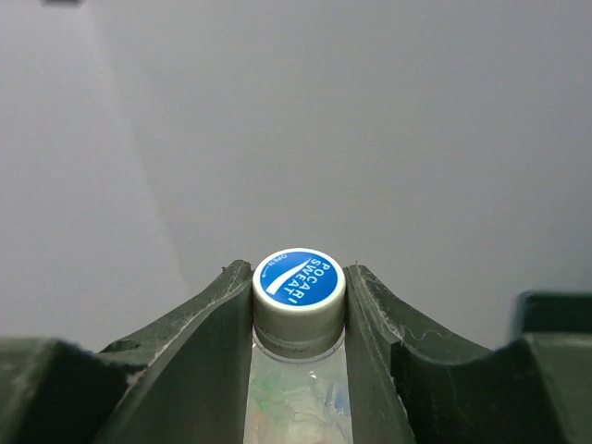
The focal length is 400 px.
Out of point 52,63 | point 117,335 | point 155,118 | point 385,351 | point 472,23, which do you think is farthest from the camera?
point 117,335

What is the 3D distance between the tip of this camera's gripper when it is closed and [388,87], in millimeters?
495

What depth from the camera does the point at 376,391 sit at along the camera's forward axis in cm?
7.7

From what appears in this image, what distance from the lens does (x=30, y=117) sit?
1.972 ft

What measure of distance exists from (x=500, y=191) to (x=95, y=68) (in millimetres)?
621

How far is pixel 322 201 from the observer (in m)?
0.699

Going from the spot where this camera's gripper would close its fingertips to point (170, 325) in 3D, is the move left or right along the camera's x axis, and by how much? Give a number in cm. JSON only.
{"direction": "left", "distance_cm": 2.8}

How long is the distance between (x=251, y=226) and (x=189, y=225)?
0.460ft

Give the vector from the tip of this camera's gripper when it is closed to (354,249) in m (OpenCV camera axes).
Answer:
(0.105, 0.031, 0.570)

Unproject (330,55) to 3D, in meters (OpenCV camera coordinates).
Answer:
(0.050, -0.238, 0.570)

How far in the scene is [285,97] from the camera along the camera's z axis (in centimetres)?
62.2

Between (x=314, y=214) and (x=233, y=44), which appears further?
(x=314, y=214)

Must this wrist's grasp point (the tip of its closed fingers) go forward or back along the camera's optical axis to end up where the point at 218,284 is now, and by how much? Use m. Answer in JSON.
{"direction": "back", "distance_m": 0.033}

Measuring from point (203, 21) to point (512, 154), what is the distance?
0.487m

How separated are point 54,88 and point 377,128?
480mm

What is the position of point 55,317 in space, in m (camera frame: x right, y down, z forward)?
(-0.444, 0.177, 0.747)

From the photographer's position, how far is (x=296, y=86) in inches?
23.78

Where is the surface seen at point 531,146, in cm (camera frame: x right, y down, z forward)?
(32.9, -10.6, 54.9)

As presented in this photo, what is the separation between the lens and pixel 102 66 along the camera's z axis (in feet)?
1.955

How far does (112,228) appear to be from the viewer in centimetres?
75.8

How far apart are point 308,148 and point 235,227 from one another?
0.745ft

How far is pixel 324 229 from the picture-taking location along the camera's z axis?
0.724 meters

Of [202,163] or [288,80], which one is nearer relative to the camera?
[288,80]

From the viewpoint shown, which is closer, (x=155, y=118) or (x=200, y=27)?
(x=200, y=27)

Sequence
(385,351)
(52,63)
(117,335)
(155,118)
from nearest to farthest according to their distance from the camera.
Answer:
(385,351) → (52,63) → (155,118) → (117,335)

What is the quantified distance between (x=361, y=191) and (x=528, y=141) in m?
0.254

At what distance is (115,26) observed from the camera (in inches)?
23.33
